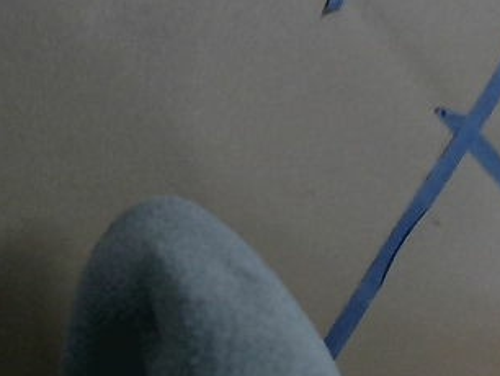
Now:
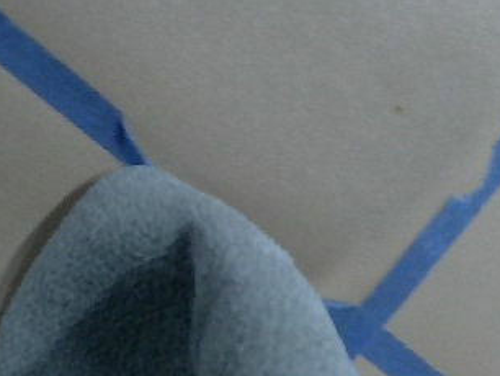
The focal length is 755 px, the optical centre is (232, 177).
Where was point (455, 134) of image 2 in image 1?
out of view
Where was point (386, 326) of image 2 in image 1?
[481, 131]
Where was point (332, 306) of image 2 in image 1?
[454, 115]
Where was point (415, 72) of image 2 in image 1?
out of view
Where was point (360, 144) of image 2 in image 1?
[466, 4]
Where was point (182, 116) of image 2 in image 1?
out of view
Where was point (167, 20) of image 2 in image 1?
out of view
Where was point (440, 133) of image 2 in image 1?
out of view
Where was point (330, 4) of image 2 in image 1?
out of view
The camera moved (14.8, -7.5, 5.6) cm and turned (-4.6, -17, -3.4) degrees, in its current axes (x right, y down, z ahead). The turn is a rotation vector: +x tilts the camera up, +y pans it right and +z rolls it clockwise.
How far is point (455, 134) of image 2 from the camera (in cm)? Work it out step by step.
In image 1: out of view, so can't triangulate
Depth ≈ 20.5 cm
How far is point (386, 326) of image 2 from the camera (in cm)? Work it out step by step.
In image 1: (481, 131)
Lens distortion: small
Without the rotation = (481, 131) rotated by (4.6, 17, 3.4) degrees = (774, 82)
Shift in x = 774 - 386 = 388 px
Pixels from centre = 774 - 232 = 542 px
Depth = (focal length * move right - pixels from centre * move ahead) / shift = (755 * 14.8 - 542 * 5.6) / 388 = (11174 - 3035.2) / 388 = 8138.8 / 388 = 21.0 cm
